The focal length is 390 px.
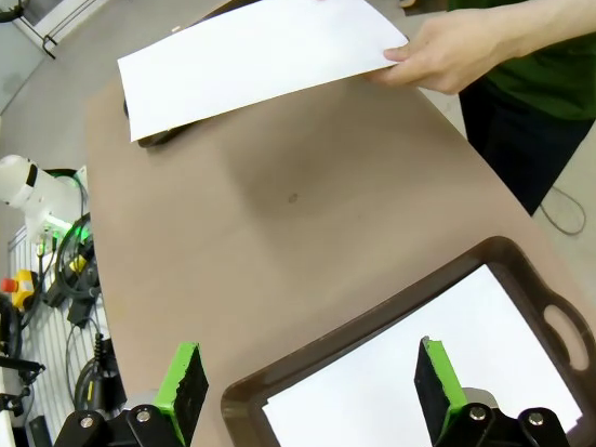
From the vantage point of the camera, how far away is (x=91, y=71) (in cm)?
292.9

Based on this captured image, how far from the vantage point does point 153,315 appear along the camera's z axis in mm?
541

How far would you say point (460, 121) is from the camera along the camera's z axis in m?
1.451

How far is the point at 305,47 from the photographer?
38.1 centimetres

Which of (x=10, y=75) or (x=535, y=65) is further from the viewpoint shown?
(x=10, y=75)

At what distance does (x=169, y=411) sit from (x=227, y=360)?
39.8 cm

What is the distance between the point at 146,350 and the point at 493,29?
1.937 feet

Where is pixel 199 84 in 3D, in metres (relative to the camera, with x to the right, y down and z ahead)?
(-0.099, -0.139, 0.367)

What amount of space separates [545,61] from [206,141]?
21.55 inches

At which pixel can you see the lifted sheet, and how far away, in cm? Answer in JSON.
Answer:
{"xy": [252, 57], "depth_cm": 37.9}

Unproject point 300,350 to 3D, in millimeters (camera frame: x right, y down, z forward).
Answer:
(2, 147, 438)

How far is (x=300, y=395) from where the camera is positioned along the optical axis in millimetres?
419

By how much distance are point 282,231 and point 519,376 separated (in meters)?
0.344

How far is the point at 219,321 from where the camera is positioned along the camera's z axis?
1.637 ft

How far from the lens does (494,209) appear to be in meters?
0.431

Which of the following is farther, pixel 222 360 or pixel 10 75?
pixel 10 75

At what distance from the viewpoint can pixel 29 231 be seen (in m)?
0.838

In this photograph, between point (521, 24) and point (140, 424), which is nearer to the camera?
point (140, 424)
